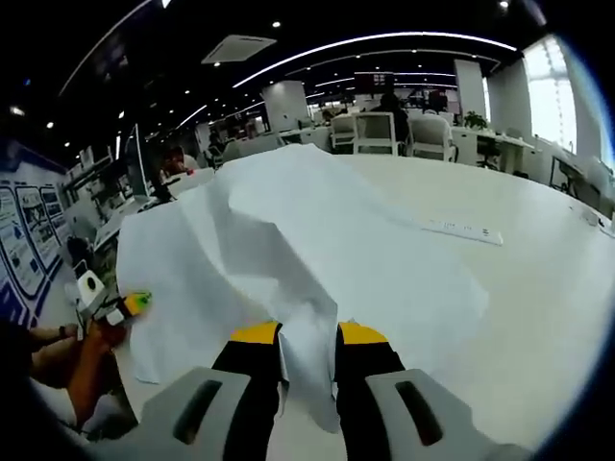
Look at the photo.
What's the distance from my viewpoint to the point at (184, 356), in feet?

0.7 ft.

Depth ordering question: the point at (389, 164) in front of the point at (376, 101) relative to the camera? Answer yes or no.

Yes.

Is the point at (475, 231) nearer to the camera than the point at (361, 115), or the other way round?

The point at (475, 231).

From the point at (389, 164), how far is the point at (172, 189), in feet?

6.0 ft.

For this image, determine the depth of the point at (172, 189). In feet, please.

5.2 ft.

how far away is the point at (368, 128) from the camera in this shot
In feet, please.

6.4 ft.

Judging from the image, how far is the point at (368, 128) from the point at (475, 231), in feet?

6.6 ft.

